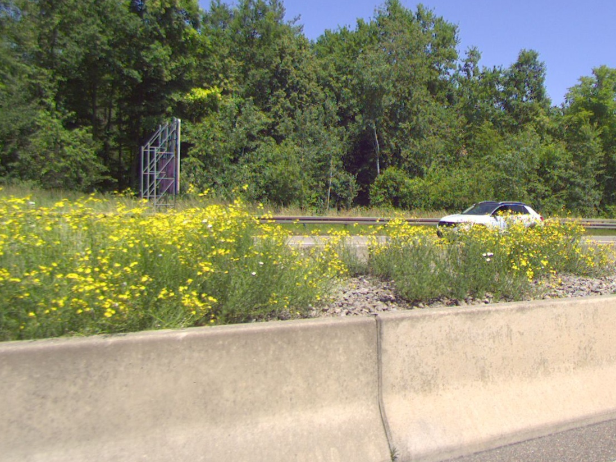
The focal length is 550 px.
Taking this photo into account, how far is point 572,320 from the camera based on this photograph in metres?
3.97

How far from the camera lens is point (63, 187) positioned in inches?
1127

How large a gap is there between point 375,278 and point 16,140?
105 ft

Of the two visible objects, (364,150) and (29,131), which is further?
(364,150)

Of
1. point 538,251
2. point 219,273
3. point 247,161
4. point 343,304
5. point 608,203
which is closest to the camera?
point 219,273

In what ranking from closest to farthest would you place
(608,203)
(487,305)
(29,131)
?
(487,305) → (29,131) → (608,203)

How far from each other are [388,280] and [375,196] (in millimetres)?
33429

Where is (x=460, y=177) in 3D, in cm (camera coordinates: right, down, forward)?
(1015, -344, 3584)

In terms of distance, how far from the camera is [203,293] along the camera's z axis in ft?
12.0

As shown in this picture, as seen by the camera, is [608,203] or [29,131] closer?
[29,131]

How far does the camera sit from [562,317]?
12.8ft

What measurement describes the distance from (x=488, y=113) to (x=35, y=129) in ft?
119

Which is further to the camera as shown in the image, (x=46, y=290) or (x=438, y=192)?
(x=438, y=192)

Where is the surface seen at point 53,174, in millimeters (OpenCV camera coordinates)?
(-15484, -3378, 35503)

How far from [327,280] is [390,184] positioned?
35891mm

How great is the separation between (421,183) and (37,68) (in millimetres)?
24295

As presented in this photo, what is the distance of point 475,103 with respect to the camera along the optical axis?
5165cm

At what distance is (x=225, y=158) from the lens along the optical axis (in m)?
32.4

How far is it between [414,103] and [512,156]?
821 centimetres

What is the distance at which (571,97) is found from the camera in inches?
2023

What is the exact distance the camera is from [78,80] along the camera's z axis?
3829cm

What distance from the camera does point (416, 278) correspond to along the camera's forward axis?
4.48 meters

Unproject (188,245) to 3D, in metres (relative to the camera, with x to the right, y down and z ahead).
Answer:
(-0.76, 0.09, 3.69)
